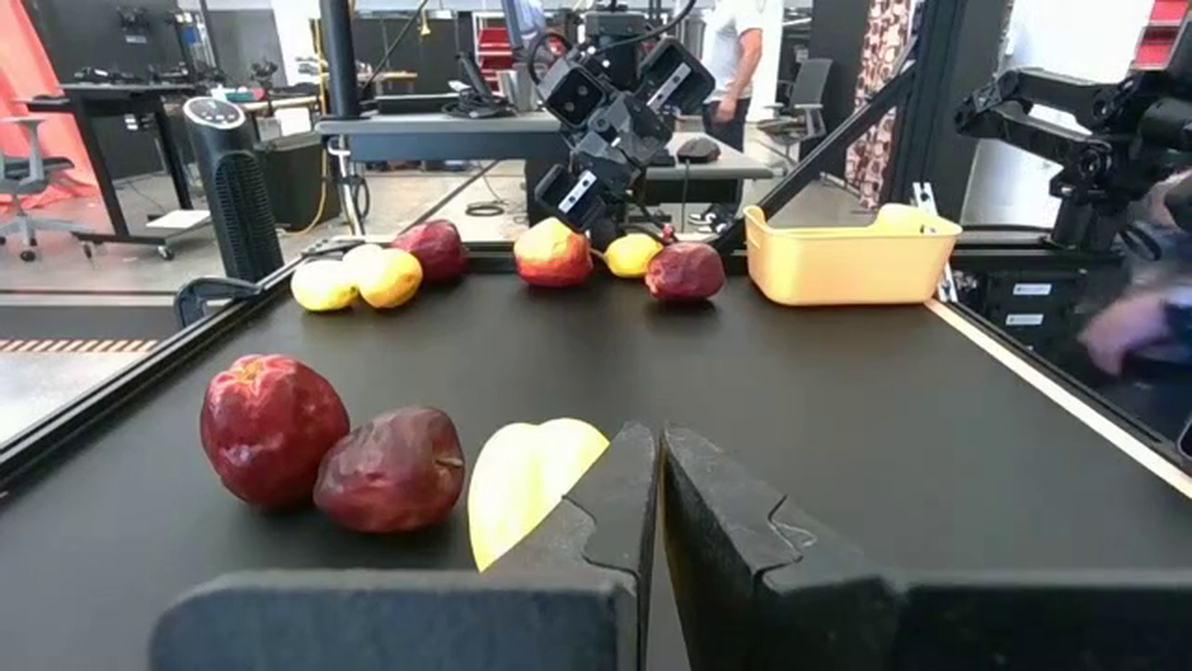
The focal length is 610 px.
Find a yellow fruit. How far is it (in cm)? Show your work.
Location: (535, 459)
Opposite edges: (470, 525), (575, 420)
Size in pixels = sqrt((575 - 470)**2 + (525 - 420)**2) = 148 px
True size ~ 6.9 cm
Distance from the camera = focal length * true size / size in pixels = 610 * 6.9 / 148 = 28.4 cm
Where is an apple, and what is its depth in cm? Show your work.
Location: (274, 412)
Opposite edges: (231, 490), (302, 366)
Size in pixels = sqrt((302 - 231)**2 + (490 - 366)**2) = 143 px
True size ~ 7.6 cm
Distance from the camera = focal length * true size / size in pixels = 610 * 7.6 / 143 = 32.4 cm
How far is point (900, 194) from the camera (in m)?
0.729
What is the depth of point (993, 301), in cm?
76.1
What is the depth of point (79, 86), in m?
3.439
